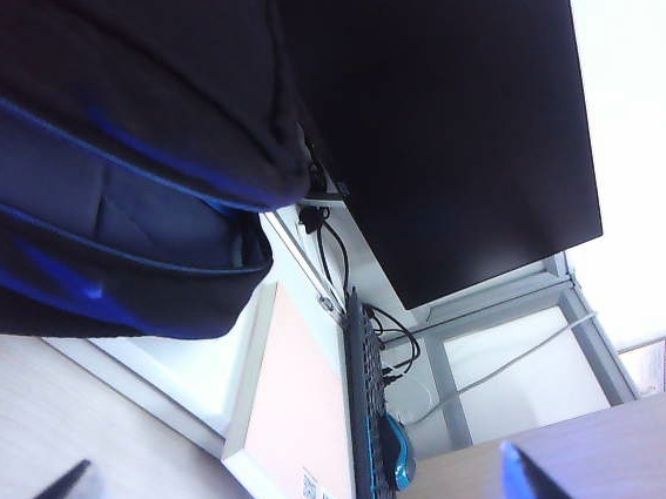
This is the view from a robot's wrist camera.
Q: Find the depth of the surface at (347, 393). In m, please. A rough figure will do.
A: 0.68 m
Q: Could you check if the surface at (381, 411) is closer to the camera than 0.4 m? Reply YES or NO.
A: NO
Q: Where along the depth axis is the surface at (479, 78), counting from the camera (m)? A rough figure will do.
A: 0.59 m
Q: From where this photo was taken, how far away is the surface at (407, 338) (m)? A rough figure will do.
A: 1.02 m
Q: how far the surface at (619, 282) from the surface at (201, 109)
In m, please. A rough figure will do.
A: 1.03 m
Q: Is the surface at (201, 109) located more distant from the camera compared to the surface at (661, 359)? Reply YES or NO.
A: NO
